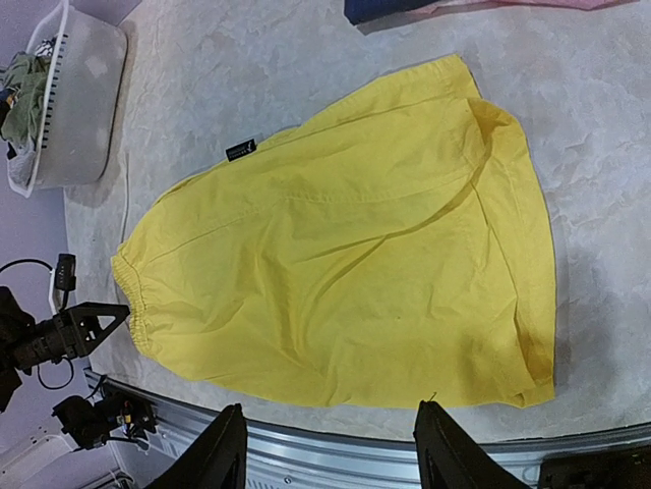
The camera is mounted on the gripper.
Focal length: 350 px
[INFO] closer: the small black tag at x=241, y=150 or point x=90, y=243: small black tag at x=241, y=150
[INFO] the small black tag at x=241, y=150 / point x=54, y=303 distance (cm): 35.2
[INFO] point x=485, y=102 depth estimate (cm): 22.2
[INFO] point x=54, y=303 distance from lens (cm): 38.4
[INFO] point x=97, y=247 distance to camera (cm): 56.1
